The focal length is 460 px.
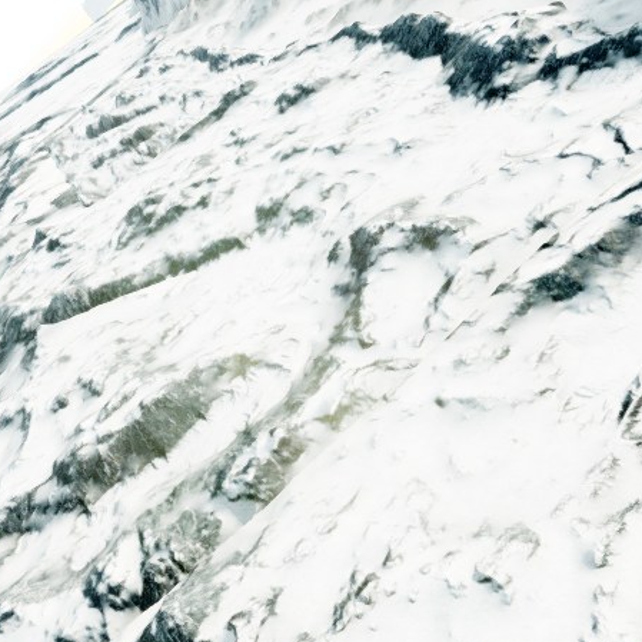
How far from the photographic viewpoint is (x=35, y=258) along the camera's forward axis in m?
6.53

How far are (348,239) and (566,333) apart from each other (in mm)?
1715

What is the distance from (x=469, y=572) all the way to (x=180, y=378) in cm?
231

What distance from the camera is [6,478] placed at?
11.1ft

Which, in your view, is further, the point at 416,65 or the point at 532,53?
the point at 416,65

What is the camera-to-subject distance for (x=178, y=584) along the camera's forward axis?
2354 millimetres

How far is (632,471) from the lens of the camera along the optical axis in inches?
74.0

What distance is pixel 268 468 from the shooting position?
8.35ft

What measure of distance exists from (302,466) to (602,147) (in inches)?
111

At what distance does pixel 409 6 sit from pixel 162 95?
5.40 meters

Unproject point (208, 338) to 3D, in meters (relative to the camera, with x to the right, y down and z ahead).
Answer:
(-0.90, 0.15, 3.62)

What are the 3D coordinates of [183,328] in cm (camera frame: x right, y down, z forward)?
(-121, 8, 399)

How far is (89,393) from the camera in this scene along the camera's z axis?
3.63 meters

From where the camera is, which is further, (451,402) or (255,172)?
(255,172)

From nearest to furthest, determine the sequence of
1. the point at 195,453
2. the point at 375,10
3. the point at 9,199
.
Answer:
the point at 195,453 < the point at 375,10 < the point at 9,199

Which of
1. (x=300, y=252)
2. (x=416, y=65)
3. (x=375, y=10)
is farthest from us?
(x=375, y=10)

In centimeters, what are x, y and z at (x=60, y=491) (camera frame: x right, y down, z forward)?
(-187, 122, 310)

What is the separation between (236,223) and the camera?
15.4ft

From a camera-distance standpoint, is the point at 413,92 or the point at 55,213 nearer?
the point at 413,92

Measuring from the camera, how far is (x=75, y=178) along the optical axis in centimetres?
870

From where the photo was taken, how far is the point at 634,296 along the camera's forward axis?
246 cm

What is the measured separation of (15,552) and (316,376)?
2480 mm

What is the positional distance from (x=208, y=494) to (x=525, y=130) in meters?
3.53
